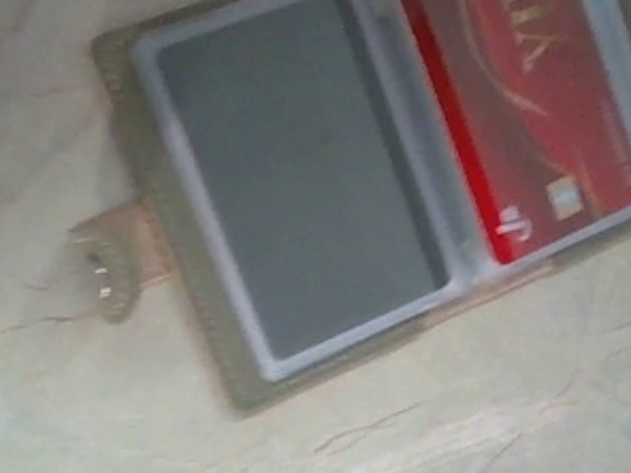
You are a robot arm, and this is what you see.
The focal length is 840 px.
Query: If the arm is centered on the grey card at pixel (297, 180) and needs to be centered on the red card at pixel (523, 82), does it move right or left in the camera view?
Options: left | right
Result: right
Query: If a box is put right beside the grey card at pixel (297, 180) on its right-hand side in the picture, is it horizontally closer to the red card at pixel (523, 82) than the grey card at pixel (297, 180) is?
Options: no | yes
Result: yes
